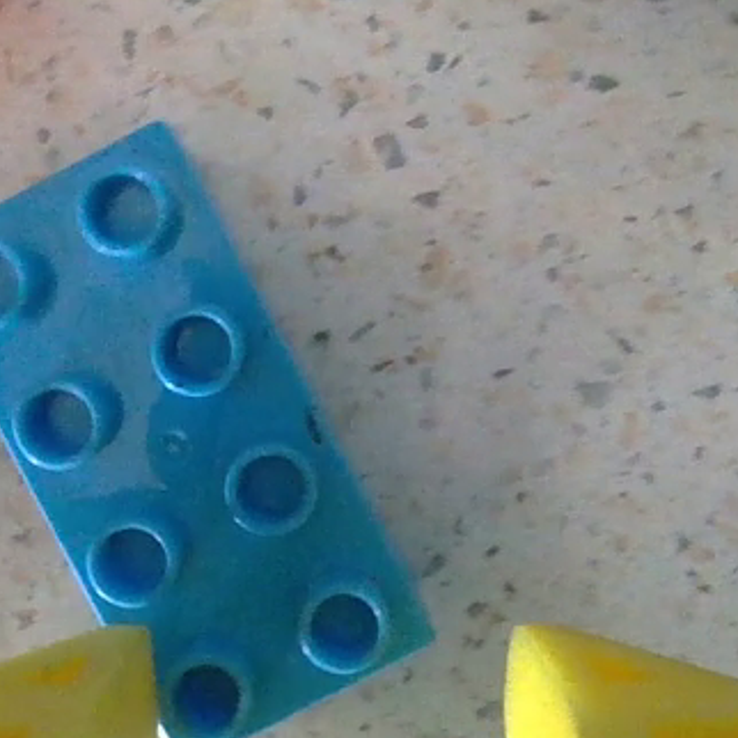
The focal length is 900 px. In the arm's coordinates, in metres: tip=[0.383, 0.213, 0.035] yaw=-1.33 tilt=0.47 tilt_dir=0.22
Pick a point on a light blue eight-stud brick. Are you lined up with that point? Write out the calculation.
Light blue eight-stud brick: pixel (179, 443)
Spot straight below the gripper: (327, 647)
Gap right in the image ≈ -0.016 m
Gap up in the image ≈ 0.023 m
Image right, in the arm's axes = (cos(yaw), sin(yaw)) = (cos(-1.33), sin(-1.33)) = (0.238, -0.971)
Image up, in the arm's axes = (-sin(yaw), cos(yaw)) = (0.971, 0.238)
Move = gap right * image right + gap up * image up = -0.016 * (0.238, -0.971) + 0.023 * (0.971, 0.238) = (0.019, 0.021) m
Goal = tip + move = (0.383, 0.213) + (0.019, 0.021) = (0.402, 0.234) m
Distance to move = sqrt(0.019^2 + 0.021^2) = 0.028 m
Lined up (within 0.02 m)? 0.028 >= 0.02, so no
